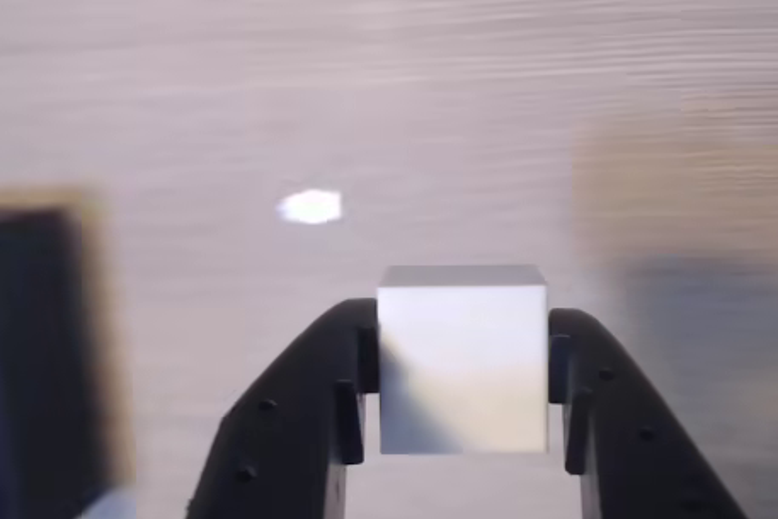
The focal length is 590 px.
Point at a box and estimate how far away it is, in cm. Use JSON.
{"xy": [26, 366], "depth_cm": 21.0}
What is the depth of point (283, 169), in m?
0.216
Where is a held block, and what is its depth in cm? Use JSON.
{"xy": [463, 359], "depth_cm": 11.8}
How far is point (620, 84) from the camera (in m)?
0.197
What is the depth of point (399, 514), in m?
0.221
